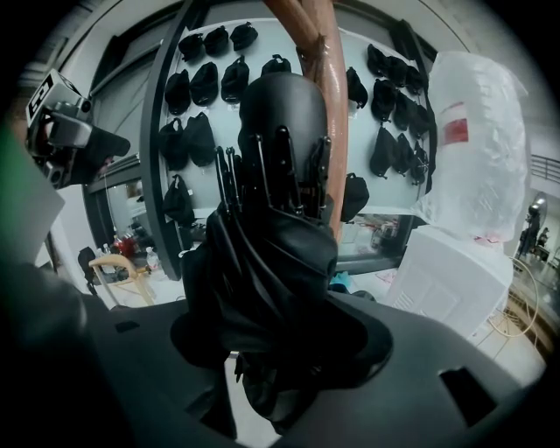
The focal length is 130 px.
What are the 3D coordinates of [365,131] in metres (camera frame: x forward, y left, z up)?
(0.542, -0.446, 0.491)

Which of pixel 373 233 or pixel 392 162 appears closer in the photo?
pixel 392 162

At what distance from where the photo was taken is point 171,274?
0.63 meters

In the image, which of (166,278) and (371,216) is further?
(371,216)

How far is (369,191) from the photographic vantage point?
2.138ft

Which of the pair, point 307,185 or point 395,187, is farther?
point 395,187

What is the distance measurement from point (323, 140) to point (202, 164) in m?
0.67

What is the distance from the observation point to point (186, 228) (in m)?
0.74

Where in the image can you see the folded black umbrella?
(271, 227)

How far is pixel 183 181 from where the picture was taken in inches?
22.53

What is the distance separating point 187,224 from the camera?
644 millimetres

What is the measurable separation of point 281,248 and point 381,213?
0.89 m

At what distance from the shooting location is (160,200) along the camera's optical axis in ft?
1.75

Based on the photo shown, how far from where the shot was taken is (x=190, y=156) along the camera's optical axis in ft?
1.71

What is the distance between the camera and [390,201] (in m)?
0.68

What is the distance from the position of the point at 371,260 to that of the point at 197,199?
1.18 m

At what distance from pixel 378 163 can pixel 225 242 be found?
0.80m

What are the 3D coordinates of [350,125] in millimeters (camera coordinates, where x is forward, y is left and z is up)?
(531, -352, 502)
